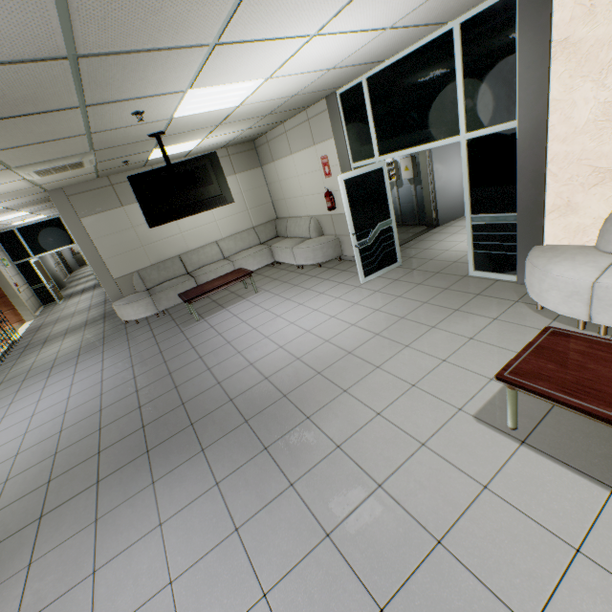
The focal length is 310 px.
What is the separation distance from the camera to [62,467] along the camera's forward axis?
11.4 feet

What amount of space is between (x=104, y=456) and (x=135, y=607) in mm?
1848

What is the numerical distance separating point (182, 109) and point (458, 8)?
3.30 metres

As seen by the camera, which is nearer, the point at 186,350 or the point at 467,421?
the point at 467,421

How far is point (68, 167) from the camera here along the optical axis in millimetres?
4762

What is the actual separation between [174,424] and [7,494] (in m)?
1.83

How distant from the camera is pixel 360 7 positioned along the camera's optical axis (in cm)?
256

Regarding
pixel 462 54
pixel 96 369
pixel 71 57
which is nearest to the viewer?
pixel 71 57

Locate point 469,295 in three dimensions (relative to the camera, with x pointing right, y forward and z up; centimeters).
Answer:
(234, 439, 16)

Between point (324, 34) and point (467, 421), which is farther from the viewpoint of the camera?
point (324, 34)

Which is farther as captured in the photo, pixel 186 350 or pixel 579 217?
pixel 186 350

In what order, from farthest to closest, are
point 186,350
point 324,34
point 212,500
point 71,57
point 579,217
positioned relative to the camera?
point 186,350, point 579,217, point 324,34, point 212,500, point 71,57

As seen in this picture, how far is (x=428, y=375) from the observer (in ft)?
10.4

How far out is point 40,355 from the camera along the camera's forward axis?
24.2 feet

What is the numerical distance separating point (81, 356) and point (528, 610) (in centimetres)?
775

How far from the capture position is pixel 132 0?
1.67 m

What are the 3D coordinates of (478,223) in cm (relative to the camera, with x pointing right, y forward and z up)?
(252, 446, 121)

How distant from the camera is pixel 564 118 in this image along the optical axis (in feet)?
10.4

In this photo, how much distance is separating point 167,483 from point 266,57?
13.8 feet

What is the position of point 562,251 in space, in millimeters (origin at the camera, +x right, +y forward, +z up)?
(2855, 3402, 611)

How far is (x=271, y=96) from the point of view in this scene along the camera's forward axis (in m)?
4.46

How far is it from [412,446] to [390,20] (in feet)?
13.2

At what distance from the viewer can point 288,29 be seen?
2.55 m
